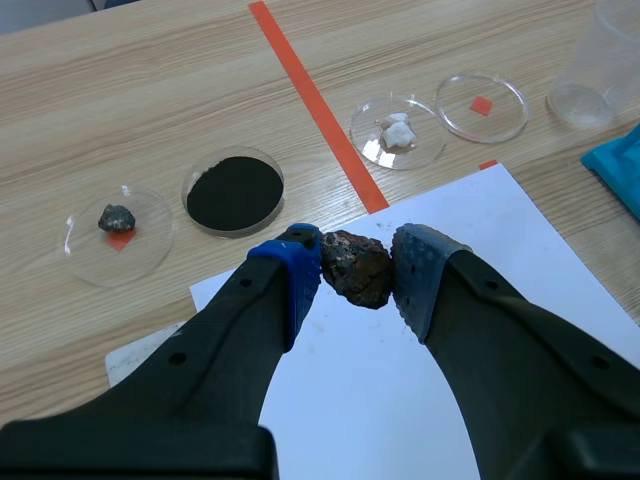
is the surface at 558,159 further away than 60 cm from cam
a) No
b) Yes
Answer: a)
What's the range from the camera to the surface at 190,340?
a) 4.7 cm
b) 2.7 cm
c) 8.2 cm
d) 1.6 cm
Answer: c)
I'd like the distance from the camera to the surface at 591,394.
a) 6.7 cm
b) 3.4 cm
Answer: a)
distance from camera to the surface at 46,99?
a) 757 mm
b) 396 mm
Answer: b)
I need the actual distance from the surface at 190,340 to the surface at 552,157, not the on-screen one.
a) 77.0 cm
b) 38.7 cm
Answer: b)
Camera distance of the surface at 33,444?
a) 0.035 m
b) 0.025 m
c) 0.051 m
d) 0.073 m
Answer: c)
